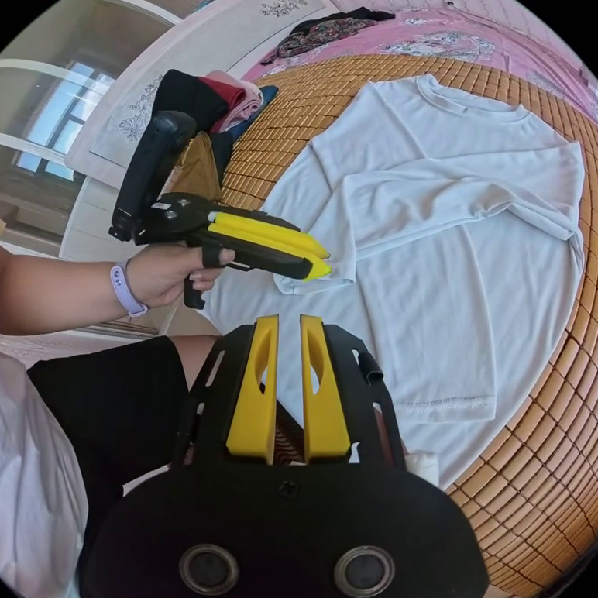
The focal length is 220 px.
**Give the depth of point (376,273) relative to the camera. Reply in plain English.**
From where the picture was taken, point (376,273) is about 9.2 in away.

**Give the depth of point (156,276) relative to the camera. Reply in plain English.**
From where the picture was taken, point (156,276) is about 6.5 in away.

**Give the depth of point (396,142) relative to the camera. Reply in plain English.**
From where the picture was taken, point (396,142) is about 10.1 in away.

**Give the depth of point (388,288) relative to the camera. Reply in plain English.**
From where the picture was taken, point (388,288) is about 8.8 in away.

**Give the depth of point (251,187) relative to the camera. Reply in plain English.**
From where the picture was taken, point (251,187) is about 15.6 in away.

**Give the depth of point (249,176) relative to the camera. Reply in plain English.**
From where the picture was taken, point (249,176) is about 16.4 in away.

